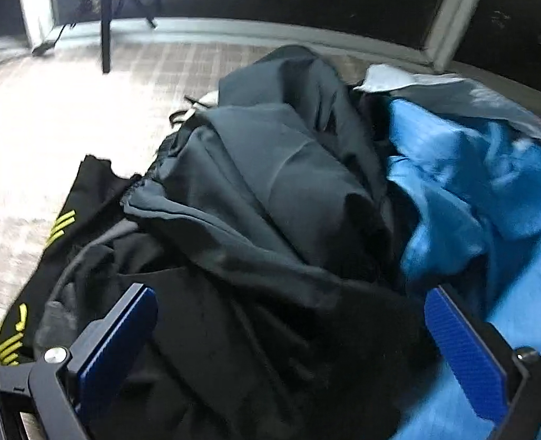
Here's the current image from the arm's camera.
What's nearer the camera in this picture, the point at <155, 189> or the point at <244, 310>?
point at <244, 310>
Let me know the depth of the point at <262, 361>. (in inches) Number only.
6.6
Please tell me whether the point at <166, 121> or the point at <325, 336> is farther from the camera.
point at <166, 121>
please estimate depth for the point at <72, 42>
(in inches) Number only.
19.7
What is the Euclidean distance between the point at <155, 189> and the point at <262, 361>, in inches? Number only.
6.7
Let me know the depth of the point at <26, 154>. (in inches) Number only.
13.3
